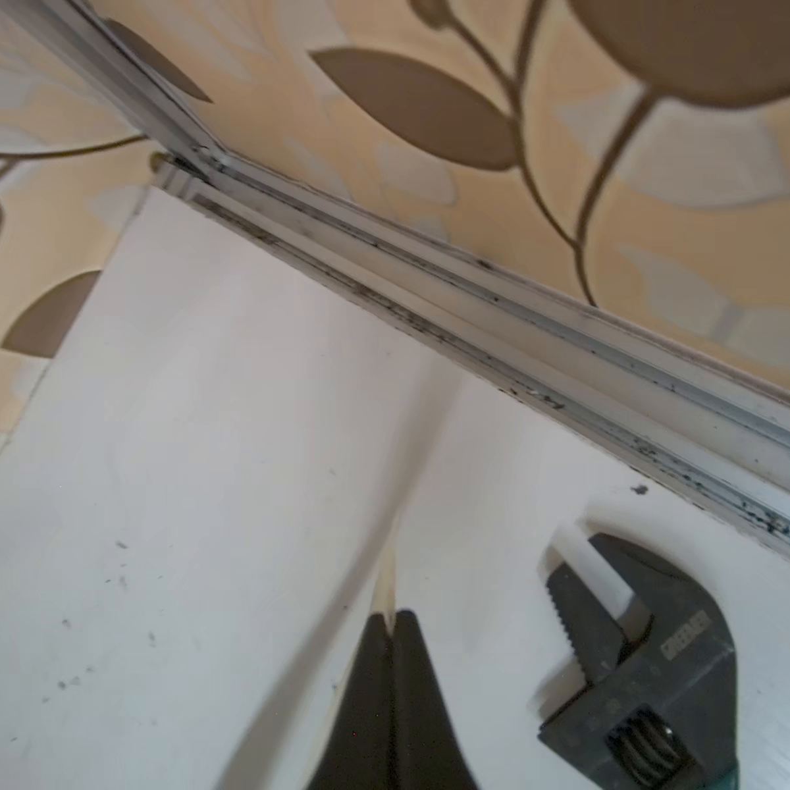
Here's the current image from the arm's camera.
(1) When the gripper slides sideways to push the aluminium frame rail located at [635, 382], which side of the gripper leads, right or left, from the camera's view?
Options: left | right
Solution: right
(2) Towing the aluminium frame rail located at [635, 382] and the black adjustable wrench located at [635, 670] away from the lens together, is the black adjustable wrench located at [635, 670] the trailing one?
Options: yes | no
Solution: yes
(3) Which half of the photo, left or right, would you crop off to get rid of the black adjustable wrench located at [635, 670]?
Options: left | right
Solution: right
